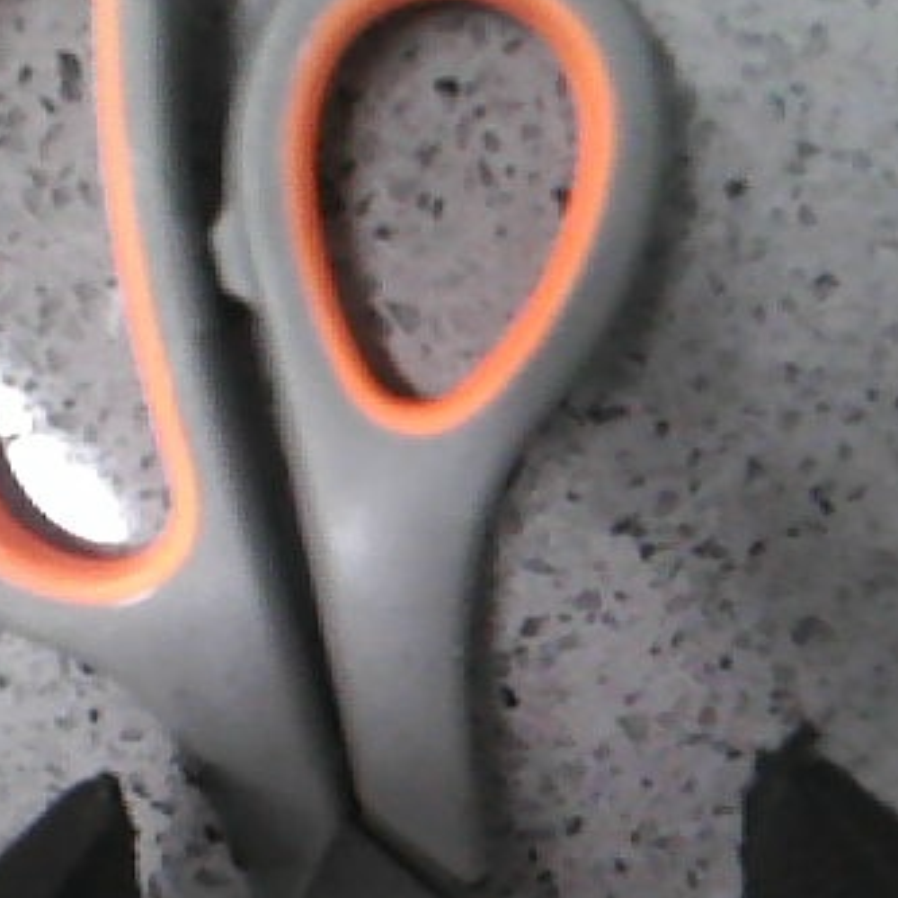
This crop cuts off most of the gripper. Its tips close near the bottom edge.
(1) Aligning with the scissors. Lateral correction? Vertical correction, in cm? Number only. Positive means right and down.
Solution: (-1.6, -1.3)
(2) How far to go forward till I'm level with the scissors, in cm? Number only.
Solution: 1.6
